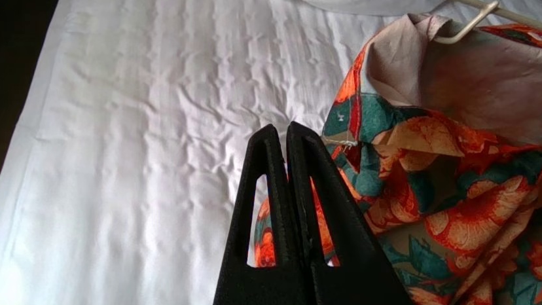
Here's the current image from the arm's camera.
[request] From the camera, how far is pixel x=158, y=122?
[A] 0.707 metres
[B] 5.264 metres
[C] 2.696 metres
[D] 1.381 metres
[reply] A
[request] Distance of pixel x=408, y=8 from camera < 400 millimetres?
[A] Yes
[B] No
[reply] B
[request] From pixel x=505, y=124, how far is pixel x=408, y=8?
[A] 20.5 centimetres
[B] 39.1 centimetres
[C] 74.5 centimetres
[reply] C
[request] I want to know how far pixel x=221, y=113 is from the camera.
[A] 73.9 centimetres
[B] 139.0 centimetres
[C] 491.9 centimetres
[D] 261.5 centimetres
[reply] A
